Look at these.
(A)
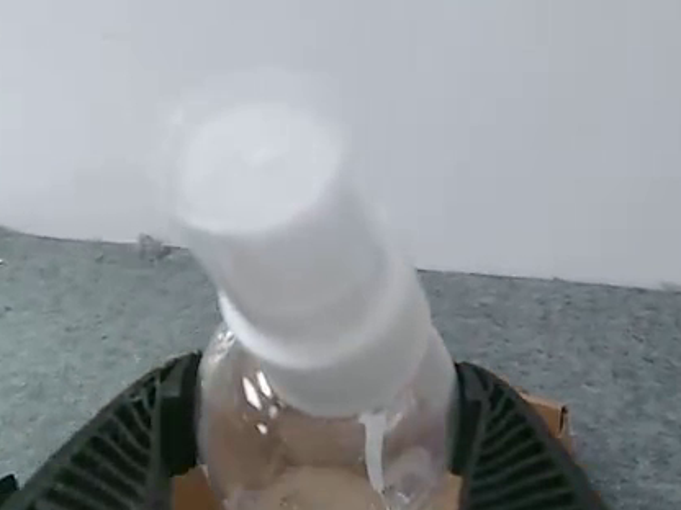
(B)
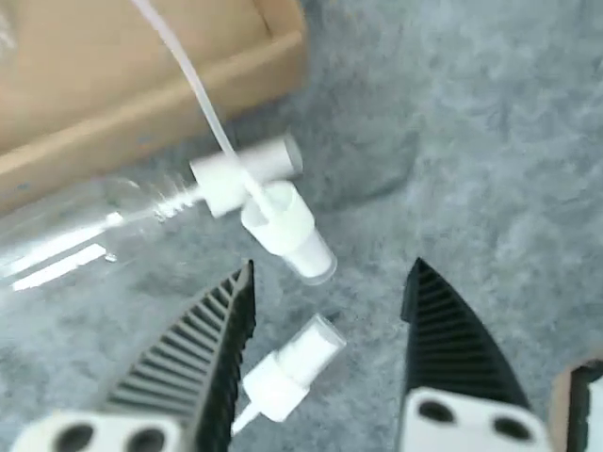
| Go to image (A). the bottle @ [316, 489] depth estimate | 121 mm |
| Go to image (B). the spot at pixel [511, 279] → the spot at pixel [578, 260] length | 29 mm |
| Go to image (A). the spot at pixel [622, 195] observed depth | 474 mm |
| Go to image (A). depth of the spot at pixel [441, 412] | 125 mm |
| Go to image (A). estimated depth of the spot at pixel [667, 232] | 476 mm |
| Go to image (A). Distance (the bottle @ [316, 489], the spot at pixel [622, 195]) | 405 mm |
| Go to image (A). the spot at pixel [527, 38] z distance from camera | 445 mm |
